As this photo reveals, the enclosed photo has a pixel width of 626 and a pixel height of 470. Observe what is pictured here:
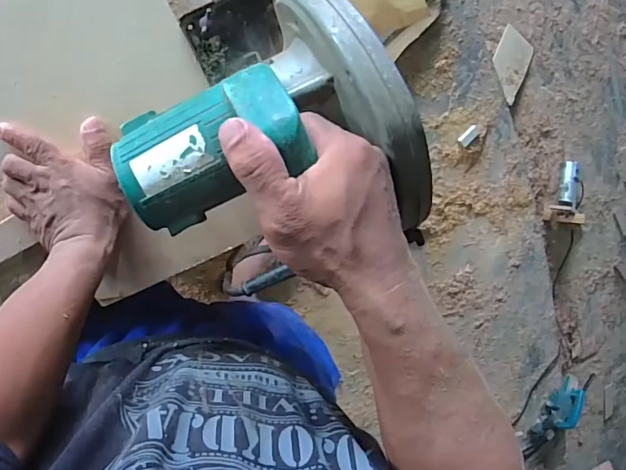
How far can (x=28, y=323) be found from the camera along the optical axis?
0.999 feet

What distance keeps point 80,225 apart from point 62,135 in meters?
0.093

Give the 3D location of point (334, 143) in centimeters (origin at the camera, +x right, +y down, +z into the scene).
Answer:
(1.3, -5.2, 28.2)

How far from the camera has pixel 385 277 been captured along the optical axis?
27.7 cm

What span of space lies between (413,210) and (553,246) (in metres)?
1.512

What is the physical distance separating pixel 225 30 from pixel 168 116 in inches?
5.09

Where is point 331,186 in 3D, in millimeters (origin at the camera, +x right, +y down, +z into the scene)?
(10, -26, 267)

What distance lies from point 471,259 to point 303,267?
1264 millimetres

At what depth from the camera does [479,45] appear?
50.90 inches

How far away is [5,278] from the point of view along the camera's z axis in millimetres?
465

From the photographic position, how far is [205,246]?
1.562 feet

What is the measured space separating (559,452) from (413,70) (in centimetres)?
172.8

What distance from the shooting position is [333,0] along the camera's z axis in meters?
0.310

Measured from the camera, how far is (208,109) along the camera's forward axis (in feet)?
1.145

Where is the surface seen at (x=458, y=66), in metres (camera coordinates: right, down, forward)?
(0.416, -0.459, 1.295)

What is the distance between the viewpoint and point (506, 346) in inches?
63.21

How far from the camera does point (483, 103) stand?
132.5 cm

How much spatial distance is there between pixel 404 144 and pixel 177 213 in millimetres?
174
